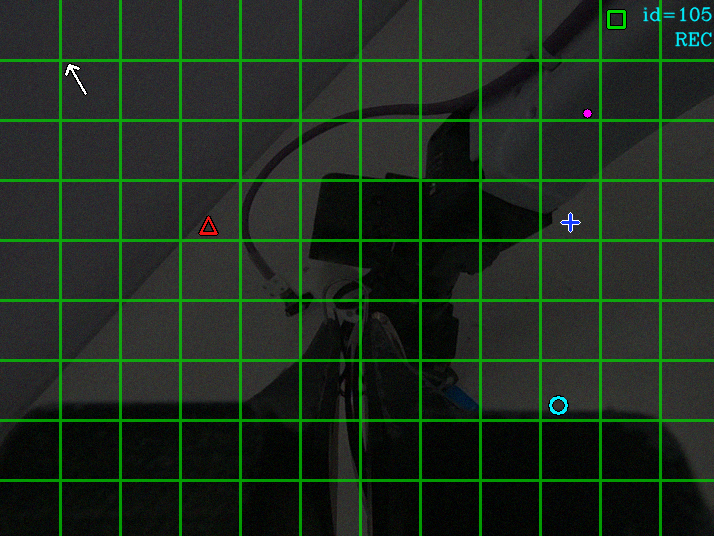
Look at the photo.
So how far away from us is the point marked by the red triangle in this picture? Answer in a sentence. I'd say 70.7 cm.
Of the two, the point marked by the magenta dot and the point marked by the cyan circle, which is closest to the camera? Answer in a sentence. The point marked by the magenta dot is nearer the lens.
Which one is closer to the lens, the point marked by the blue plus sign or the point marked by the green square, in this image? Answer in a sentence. The point marked by the green square is the nearer one.
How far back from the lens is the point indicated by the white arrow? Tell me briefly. Roughly 52.9 cm from the viewpoint.
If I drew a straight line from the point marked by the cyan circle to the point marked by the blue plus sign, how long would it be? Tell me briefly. roughly 19.4 cm
